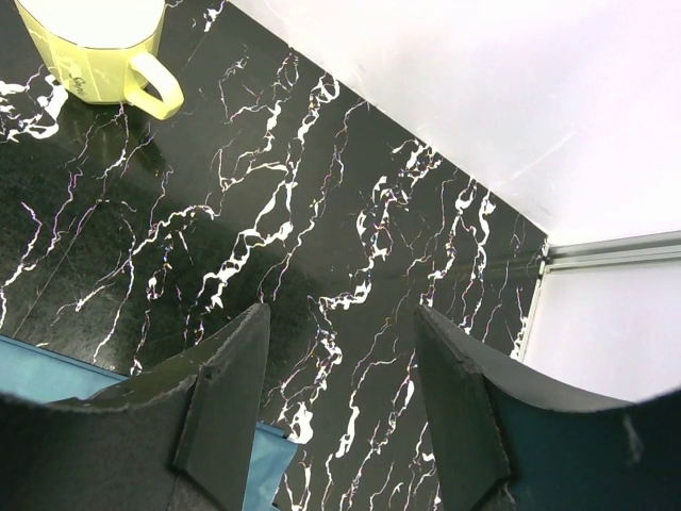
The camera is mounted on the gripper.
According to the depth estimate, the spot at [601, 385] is 20 inches from the camera.
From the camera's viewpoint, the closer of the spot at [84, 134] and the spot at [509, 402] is the spot at [509, 402].
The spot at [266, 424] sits 15 inches from the camera.
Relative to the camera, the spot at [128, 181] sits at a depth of 14 inches.
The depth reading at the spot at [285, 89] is 17 inches.
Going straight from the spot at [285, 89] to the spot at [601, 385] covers 20 inches.
